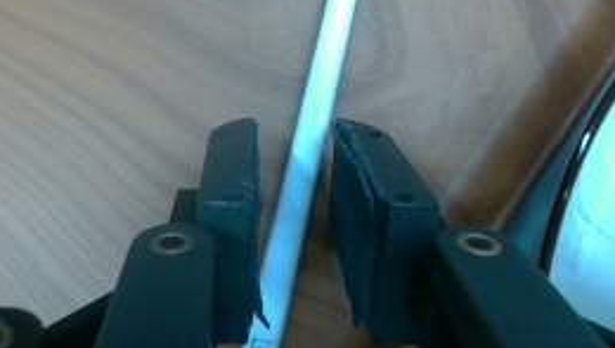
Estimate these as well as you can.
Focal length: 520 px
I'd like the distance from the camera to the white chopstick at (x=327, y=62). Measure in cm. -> 11.5 centimeters
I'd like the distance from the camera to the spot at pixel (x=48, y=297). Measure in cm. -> 10.5 centimeters
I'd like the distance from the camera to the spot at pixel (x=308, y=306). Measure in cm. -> 11.0 centimeters
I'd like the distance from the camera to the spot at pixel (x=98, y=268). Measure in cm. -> 10.7 centimeters
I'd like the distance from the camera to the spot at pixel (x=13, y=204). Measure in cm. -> 10.6 centimeters
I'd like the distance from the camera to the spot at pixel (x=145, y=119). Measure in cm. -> 11.1 centimeters
